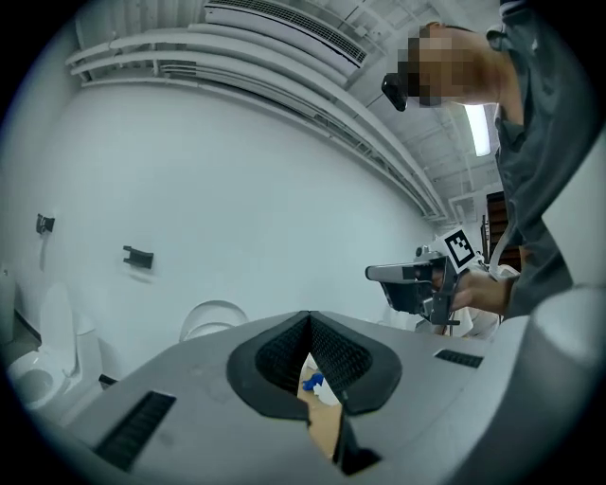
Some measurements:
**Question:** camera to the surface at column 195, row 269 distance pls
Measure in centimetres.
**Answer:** 70.5 centimetres

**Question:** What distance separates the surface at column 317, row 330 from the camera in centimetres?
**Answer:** 9.4 centimetres

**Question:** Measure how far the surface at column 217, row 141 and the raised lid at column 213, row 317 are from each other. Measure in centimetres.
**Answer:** 112.7 centimetres

